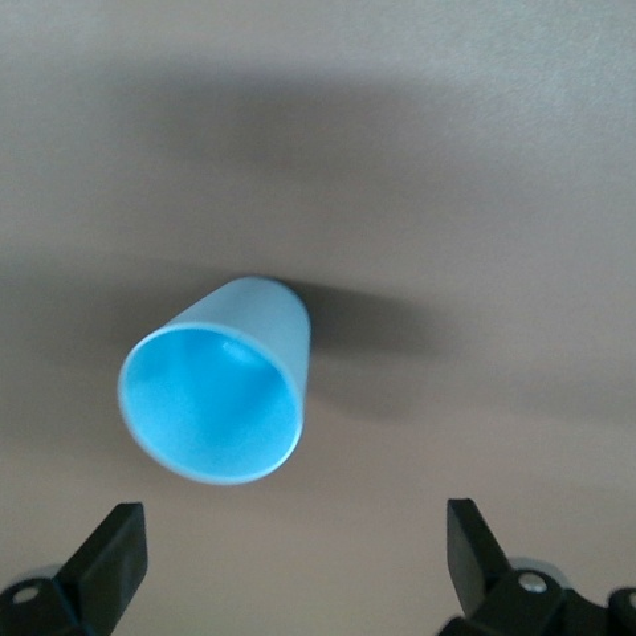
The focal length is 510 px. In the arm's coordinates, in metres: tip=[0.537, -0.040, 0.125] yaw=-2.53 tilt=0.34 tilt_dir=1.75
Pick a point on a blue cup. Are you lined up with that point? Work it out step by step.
Blue cup: pixel (212, 384)
Going straight down, the gripper lands at: (344, 328)
Gap right in the picture ~ -0.067 m
Gap up in the picture ~ -0.023 m
Picture right, in the arm's axes = (cos(yaw), sin(yaw)) = (cos(-2.53), sin(-2.53)) = (-0.819, -0.574)
Picture up, in the arm's axes = (-sin(yaw), cos(yaw)) = (0.574, -0.819)
Move = gap right * picture right + gap up * picture up = -0.067 * (-0.819, -0.574) + (-0.023) * (0.574, -0.819) = (0.042, 0.057) m
New position = tip + move = (0.537, -0.040) + (0.042, 0.057) = (0.579, 0.017) m
Length of the move = sqrt(0.042**2 + 0.057**2) = 0.071 m
Lined up (within 0.02 m)? 0.071 >= 0.02, so no
